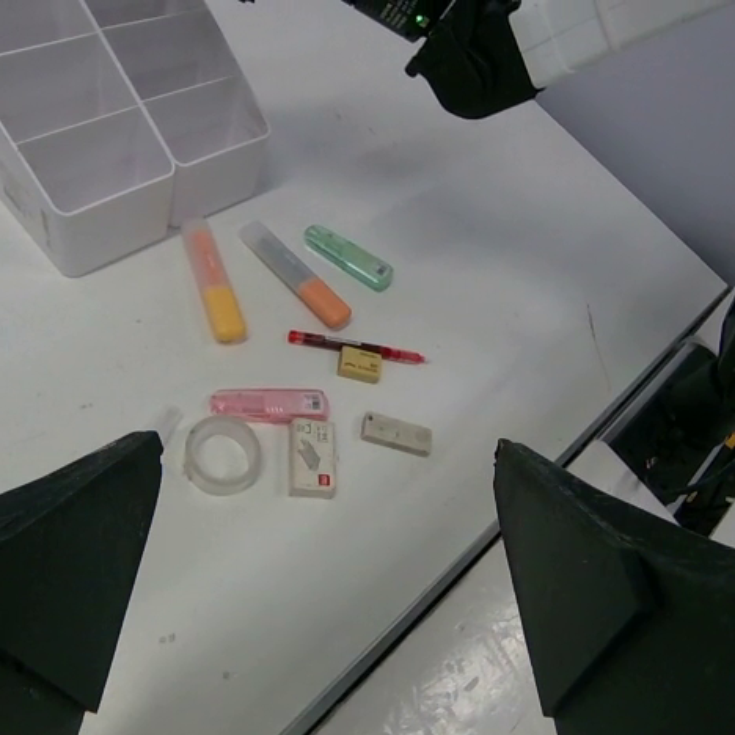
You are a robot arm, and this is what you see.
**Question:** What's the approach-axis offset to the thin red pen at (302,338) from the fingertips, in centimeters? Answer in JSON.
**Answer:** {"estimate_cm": 25.2}

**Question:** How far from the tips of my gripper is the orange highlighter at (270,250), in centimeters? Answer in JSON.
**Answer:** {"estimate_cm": 38.5}

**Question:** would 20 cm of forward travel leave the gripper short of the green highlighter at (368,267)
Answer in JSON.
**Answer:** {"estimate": true}

